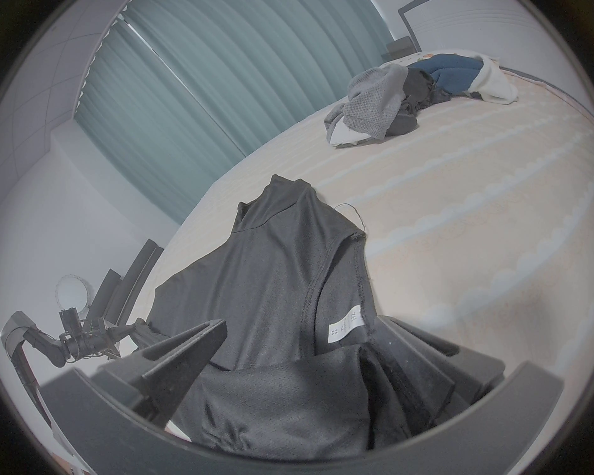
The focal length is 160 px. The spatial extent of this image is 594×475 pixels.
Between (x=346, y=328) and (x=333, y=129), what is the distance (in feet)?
1.278

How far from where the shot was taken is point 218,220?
1.626 feet

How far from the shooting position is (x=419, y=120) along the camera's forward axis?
0.233 meters

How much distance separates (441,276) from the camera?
0.094m

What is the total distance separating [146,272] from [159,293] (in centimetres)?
194.0

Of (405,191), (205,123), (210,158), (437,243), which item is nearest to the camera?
(437,243)

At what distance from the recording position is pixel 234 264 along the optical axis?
24.6 centimetres

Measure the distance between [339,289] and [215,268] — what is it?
0.234 meters

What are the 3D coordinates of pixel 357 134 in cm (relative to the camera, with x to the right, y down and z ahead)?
(11.3, -19.2, 26.3)

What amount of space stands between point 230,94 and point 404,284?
5.752 feet

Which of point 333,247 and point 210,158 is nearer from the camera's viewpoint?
point 333,247

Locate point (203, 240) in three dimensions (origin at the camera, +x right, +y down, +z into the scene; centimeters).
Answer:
(-29.1, 0.7, 46.5)

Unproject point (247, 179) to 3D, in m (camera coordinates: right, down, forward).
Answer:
(-0.202, -0.235, 0.628)

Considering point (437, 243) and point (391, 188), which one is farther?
point (391, 188)

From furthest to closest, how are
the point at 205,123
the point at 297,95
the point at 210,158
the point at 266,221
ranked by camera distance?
the point at 210,158
the point at 205,123
the point at 297,95
the point at 266,221

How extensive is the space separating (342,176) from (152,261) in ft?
8.326

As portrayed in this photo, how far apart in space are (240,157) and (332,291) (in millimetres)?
1750

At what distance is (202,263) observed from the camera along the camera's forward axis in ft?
1.086

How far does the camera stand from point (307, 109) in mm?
1180

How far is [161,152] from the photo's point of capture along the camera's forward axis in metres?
1.449

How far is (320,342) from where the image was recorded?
0.110 meters

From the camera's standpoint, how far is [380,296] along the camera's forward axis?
0.114 meters
